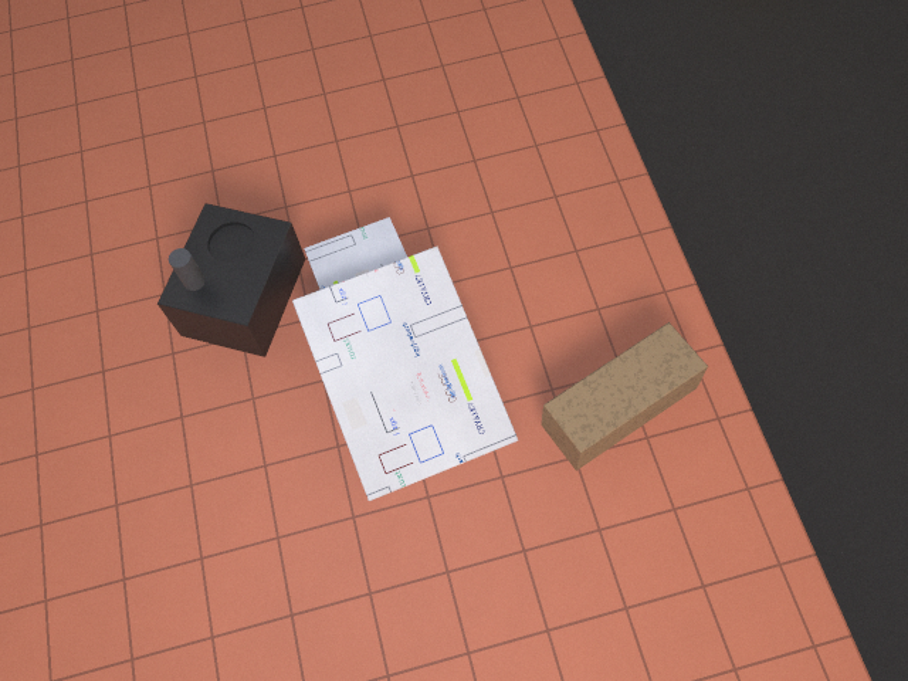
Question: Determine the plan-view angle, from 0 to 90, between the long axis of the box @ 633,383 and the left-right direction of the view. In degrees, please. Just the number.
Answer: 34

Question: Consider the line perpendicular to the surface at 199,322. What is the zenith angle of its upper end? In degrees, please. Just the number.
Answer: 90

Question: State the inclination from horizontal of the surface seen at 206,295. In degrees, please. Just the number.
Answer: 1

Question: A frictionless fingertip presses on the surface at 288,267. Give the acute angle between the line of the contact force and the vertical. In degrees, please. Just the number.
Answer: 90

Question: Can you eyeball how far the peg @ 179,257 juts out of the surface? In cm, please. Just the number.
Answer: 2.9

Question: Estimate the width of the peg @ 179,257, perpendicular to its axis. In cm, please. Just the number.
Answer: 1.3

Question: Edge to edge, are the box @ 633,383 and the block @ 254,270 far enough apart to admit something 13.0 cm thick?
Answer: Yep.

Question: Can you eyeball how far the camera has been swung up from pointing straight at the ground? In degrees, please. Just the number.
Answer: 26

